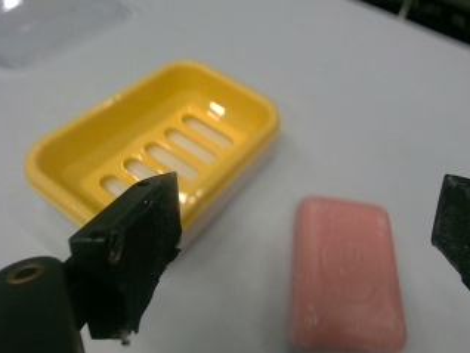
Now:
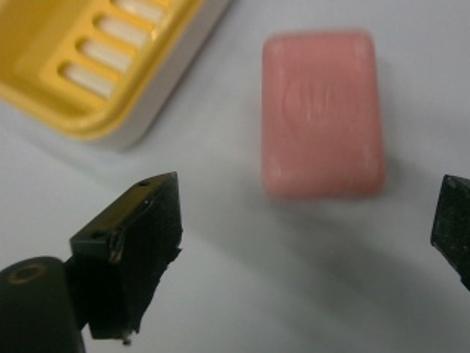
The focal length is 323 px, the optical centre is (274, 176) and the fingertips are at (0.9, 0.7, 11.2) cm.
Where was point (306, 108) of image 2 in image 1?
[340, 263]
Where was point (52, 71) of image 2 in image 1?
[95, 181]
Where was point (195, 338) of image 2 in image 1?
out of view
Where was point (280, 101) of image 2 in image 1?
[317, 252]
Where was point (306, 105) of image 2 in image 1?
[340, 260]
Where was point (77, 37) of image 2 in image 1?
[127, 157]
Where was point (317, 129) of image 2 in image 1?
[349, 283]
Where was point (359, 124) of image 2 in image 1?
[384, 285]
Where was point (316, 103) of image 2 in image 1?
[348, 259]
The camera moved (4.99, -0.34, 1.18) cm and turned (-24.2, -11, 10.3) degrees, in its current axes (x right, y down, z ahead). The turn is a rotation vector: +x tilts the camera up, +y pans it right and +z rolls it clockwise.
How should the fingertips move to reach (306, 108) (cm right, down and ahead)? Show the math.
Match in image 1: (340, 263)
Lens distortion: small
With the camera's turn undone = (340, 263) rotated by (24.2, 11, -10.3) degrees = (410, 106)
Parallax in x = 410 - 306 = 104 px
Pixels from centre = 410 - 274 = 136 px
Depth = (focal length * move right - pixels from centre * move ahead) / parallax = (323 * 4.99 - 136 * 1.18) / 104 = (1611.77 - 160.48) / 104 = 1451.29 / 104 = 14.0 cm
Right of the camera = (x - centre x) * depth / focal length = (306 - 274) * 14.0 / 323 = 1.4 cm
Down from the camera = (y - centre y) * depth / focal length = (108 - 176) * 14.0 / 323 = -2.9 cm
From the fingertips = (right, down, depth) - fingertips = (1.4, -2.9, 14.0) - (0.9, 0.7, 11.2) = (0.5, -3.6, 2.8) cm
Would the fingertips close on that exact spot? no
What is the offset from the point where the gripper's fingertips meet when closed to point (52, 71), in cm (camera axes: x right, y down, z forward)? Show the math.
Match in image 1: (95, 181)
Lens distortion: small
With the camera's turn undone = (95, 181) rotated by (24.2, 11, -10.3) degrees = (152, 70)
Parallax in x = 152 - 52 = 100 px
Pixels from centre = 152 - 274 = -122 px
Depth = (focal length * move right - pixels from centre * move ahead) / parallax = (323 * 4.99 - (-122) * 1.18) / 100 = (1611.77 - (-143.96)) / 100 = 1755.73 / 100 = 17.6 cm
Right of the camera ≈ -12.3 cm
Down from the camera ≈ -5.8 cm
From the fingertips = (right, down, depth) - fingertips = (-12.3, -5.8, 17.6) - (0.9, 0.7, 11.2) = (-13.2, -6.5, 6.4) cm
Would the fingertips close on that exact spot? no
